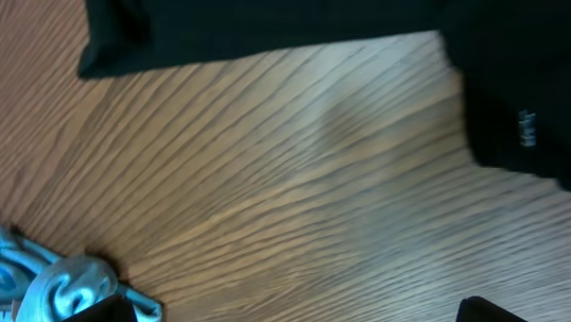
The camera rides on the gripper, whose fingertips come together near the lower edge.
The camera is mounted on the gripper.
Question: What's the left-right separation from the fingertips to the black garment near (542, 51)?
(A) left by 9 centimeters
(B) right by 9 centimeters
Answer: B

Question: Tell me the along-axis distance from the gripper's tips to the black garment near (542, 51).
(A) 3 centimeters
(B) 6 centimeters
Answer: B

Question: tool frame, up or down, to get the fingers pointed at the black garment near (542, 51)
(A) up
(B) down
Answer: A

